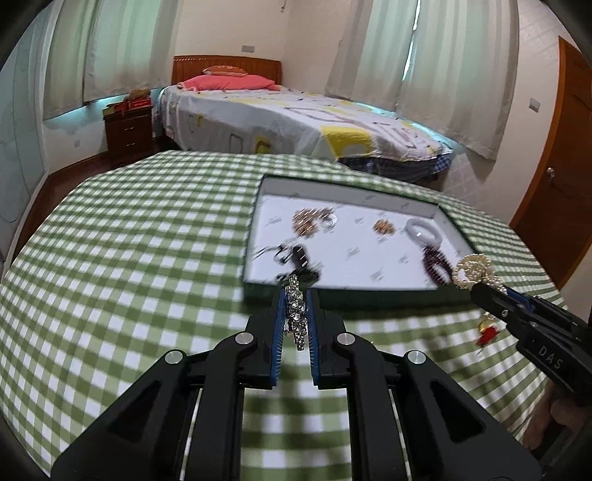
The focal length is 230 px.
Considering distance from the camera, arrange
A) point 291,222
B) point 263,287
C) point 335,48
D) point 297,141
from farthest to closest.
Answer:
point 335,48, point 297,141, point 291,222, point 263,287

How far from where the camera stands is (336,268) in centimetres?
25.1

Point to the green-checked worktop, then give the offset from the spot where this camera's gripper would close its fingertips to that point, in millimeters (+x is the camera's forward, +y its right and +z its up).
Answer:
(129, 229), offset (113, -221, 47)

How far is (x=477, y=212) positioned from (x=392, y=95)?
151.6 centimetres

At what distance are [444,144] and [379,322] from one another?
175.0cm

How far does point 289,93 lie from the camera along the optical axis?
6.084 feet

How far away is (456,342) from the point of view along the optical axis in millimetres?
186

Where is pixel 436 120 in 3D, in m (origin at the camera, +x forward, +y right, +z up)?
(1.304, 1.039, 0.882)

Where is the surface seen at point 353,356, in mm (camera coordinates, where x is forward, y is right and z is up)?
(69, 19, -40)

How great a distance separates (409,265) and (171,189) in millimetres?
378

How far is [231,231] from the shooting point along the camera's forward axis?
0.898 feet

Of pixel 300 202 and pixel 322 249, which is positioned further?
pixel 300 202

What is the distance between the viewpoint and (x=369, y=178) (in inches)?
17.85

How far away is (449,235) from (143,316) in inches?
17.80

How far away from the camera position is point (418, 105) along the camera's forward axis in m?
1.373

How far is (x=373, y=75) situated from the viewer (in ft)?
4.936

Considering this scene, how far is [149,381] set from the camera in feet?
0.168

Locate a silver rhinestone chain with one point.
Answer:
(296, 315)

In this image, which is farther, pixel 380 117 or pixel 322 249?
pixel 380 117
